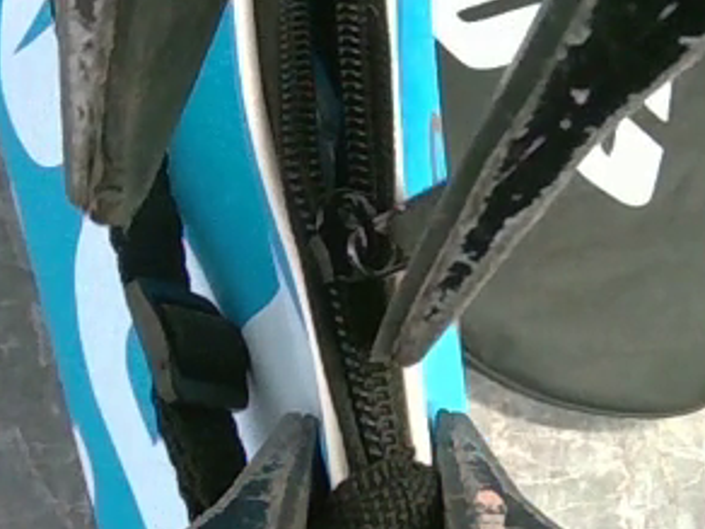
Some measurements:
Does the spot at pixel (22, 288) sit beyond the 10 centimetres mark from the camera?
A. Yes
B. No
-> A. Yes
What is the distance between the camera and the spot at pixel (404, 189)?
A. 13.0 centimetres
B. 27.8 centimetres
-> A. 13.0 centimetres
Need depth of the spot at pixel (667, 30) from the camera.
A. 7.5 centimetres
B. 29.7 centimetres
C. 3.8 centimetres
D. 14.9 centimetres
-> A. 7.5 centimetres
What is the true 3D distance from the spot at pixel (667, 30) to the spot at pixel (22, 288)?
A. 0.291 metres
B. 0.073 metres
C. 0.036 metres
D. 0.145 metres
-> A. 0.291 metres
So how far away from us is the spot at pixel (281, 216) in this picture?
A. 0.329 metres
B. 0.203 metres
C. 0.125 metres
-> C. 0.125 metres
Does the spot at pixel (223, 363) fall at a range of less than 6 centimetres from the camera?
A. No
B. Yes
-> A. No
